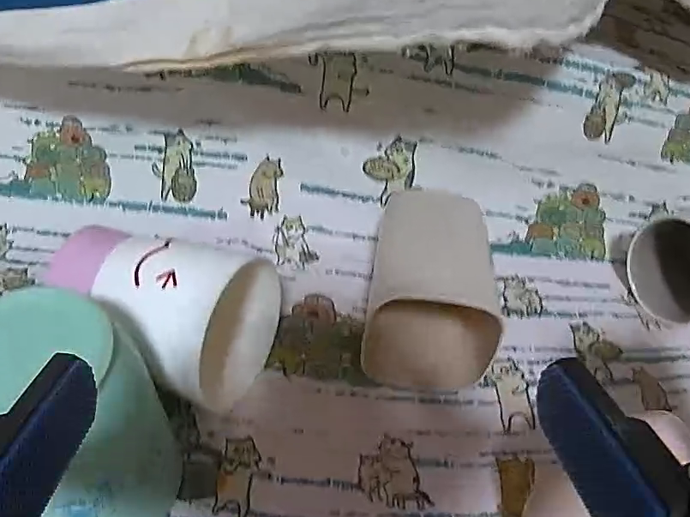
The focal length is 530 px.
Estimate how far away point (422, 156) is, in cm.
37.0
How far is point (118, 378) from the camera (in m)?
0.169
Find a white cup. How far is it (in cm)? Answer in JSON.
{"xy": [684, 262], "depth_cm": 35.5}
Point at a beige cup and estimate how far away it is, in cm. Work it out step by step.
Location: (432, 332)
Edges: (425, 390), (452, 193)
Size in the image = sqrt((452 - 425)^2 + (390 - 193)^2) = 199 px
Real size: about 11.7 cm
Distance = focal length * real size / size in the image = 530 * 11.7 / 199 = 31.2 cm
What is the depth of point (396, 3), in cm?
22.4
